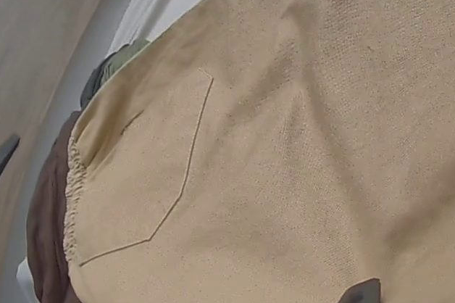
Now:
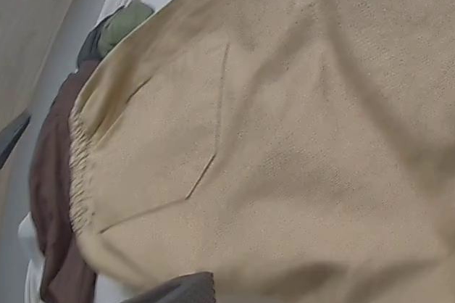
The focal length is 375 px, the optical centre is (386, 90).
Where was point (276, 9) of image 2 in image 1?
[260, 47]
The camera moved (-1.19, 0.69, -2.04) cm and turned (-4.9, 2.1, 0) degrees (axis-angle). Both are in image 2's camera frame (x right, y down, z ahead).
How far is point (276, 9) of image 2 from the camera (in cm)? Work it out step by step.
Same point in image 1: (260, 47)
Lens distortion: small
Without the rotation = (260, 47) rotated by (4.9, -2.1, 0) degrees = (243, 13)
Disparity in x = 243 - 276 = -33 px
Pixels from centre = 243 - 386 = -143 px
Depth = (focal length · move right - pixels from centre · move ahead) / disparity = (375 · (-1.19) - (-143) · (-2.04)) / (-33) = (-446.25 - 291.72) / (-33) = -737.97 / (-33) = 22.4 cm
